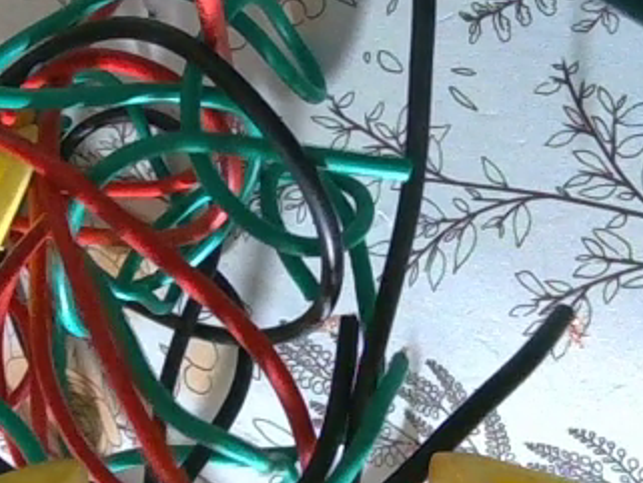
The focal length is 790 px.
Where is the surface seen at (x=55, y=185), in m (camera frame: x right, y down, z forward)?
(-0.040, -0.008, 0.114)

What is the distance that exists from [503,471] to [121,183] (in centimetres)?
8.9

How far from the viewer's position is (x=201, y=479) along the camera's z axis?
0.549 feet

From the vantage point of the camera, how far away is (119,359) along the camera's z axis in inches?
4.27

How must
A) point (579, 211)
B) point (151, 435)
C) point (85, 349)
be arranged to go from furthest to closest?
point (85, 349) > point (579, 211) > point (151, 435)

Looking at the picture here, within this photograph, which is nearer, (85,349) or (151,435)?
(151,435)

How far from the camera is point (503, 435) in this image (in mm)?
141

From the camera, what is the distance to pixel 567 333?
0.437 ft

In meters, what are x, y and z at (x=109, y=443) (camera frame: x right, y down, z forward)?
(-0.048, 0.046, 0.175)

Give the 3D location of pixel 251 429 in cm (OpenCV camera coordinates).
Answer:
(-1.5, 3.8, 16.0)

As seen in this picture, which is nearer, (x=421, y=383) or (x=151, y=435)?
(x=151, y=435)

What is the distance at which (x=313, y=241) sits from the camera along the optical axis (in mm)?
116

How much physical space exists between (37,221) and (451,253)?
71 millimetres

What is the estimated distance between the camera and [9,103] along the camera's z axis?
107mm

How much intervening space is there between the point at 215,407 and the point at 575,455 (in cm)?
6.9

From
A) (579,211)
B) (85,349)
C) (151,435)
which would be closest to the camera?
(151,435)

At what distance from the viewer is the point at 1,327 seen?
158 mm

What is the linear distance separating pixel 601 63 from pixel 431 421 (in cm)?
6.8

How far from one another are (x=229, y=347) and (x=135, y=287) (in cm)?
2.4

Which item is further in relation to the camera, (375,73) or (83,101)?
(375,73)

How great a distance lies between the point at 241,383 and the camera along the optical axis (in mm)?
158

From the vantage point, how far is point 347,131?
0.140 metres

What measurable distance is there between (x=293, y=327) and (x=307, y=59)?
0.156 feet
